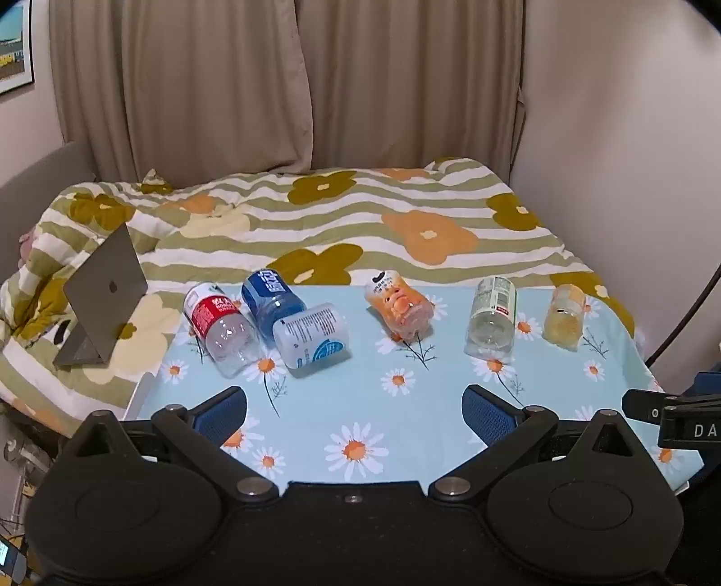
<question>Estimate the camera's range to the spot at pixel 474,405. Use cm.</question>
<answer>roughly 13.6 centimetres</answer>
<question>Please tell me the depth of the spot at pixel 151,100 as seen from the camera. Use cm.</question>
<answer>roughly 110.1 centimetres</answer>
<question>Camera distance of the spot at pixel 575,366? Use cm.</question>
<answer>roughly 38.3 centimetres</answer>
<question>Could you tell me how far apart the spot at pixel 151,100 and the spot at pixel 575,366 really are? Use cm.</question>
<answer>roughly 176.1 centimetres</answer>
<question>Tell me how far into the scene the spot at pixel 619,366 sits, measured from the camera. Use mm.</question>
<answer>roughly 371 millimetres</answer>
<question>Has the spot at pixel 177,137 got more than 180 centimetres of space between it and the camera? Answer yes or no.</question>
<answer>no</answer>
